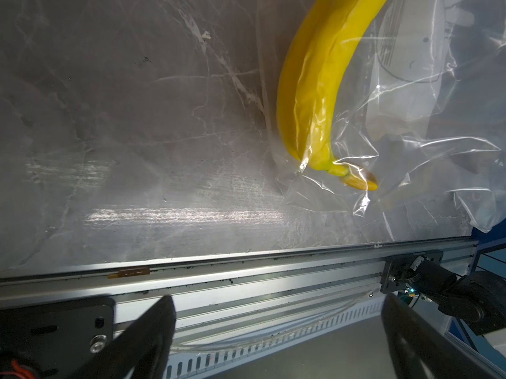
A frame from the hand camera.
> Tell me the distance from the viewpoint to the banana. Roughly is fine.
14 cm.
> The banana, left of the hand or right of it?
Right.
